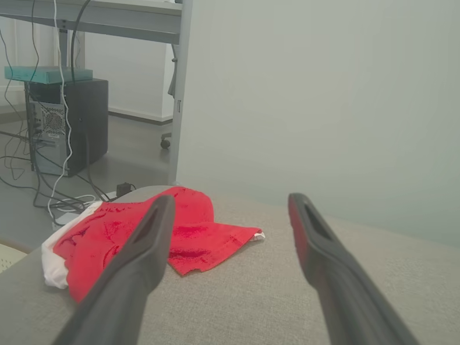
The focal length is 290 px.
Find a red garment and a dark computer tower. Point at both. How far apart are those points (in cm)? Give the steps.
Red garment: pixel (206, 241), depth ≈ 36.3 cm
Dark computer tower: pixel (85, 92), depth ≈ 141.0 cm
Offset across the image ≈ 88.4 cm
Depth offset = 141.0 − 36.3 = 104.7 cm
Total distance = √(offset across the image² + depth offset²) = √(88.4² + 104.7²) = 137.0 cm
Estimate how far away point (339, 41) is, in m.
0.70
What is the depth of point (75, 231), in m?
0.37
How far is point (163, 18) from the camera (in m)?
0.81
